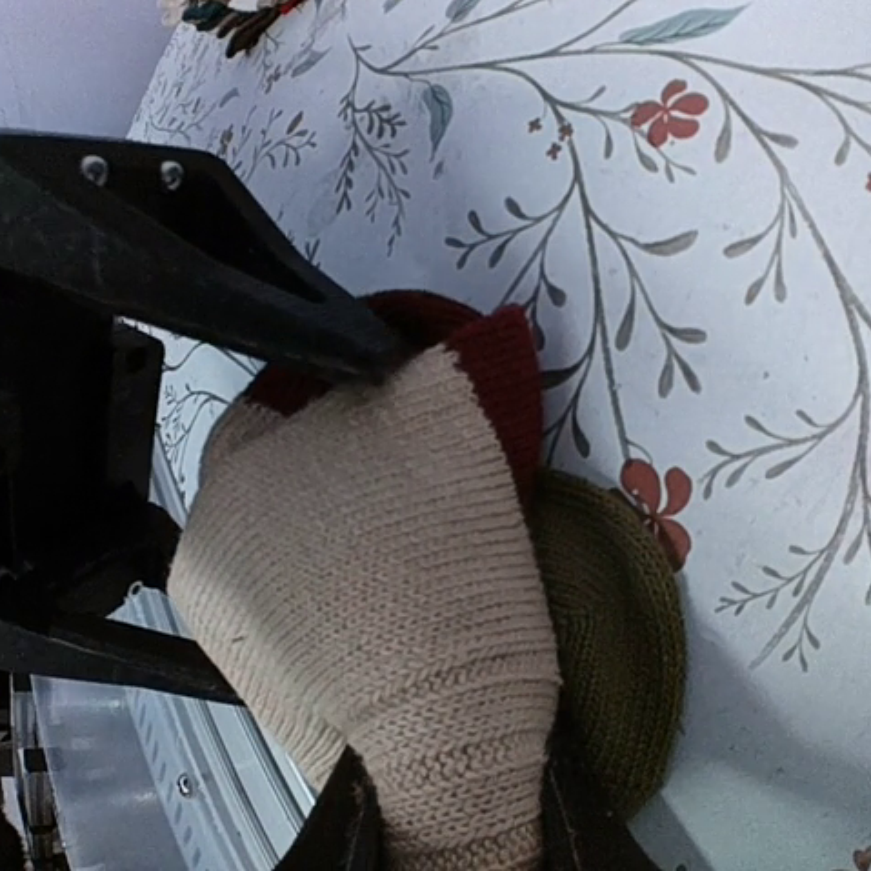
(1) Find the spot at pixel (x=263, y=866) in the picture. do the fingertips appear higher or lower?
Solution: higher
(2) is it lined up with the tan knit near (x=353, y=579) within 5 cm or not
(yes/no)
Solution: yes
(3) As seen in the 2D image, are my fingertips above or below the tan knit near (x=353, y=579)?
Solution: below
